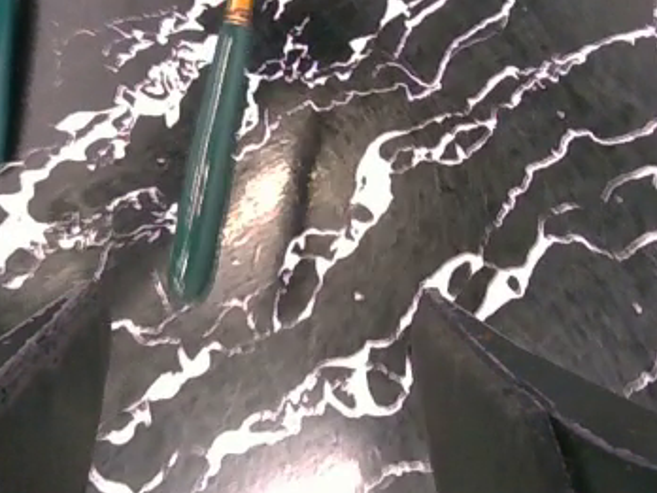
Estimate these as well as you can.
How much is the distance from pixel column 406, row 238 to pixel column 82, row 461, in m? 0.180 meters.
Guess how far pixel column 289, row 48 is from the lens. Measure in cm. 29.6 centimeters.
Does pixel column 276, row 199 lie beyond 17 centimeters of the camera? Yes.
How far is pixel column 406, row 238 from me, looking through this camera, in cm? 28.6 centimeters.
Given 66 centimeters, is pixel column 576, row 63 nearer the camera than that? Yes.
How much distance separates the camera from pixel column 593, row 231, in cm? 28.0 centimeters.
